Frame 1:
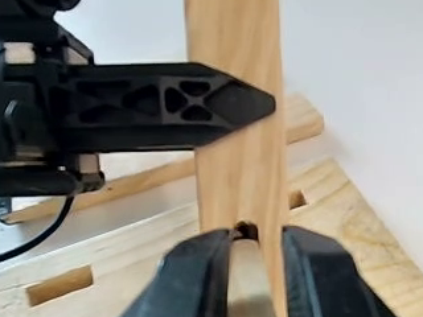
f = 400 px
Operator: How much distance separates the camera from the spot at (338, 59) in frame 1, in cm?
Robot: 38.5 centimeters
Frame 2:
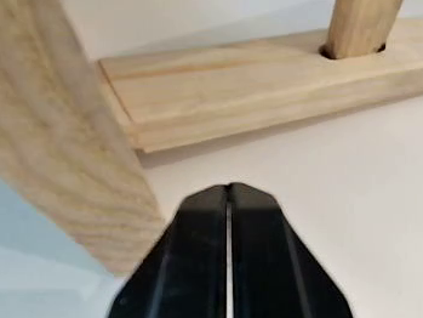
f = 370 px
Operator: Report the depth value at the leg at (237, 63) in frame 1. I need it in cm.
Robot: 15.6 centimeters
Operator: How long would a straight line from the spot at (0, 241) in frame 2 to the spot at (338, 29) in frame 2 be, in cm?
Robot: 16.2 centimeters
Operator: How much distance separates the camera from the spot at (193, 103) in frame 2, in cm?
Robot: 14.3 centimeters
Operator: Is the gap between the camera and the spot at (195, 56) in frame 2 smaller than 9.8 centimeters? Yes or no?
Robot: no
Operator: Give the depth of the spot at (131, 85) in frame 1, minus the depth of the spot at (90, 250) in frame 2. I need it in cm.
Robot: 2.2 centimeters
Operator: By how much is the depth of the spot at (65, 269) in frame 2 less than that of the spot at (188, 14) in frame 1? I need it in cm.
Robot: 2.5 centimeters
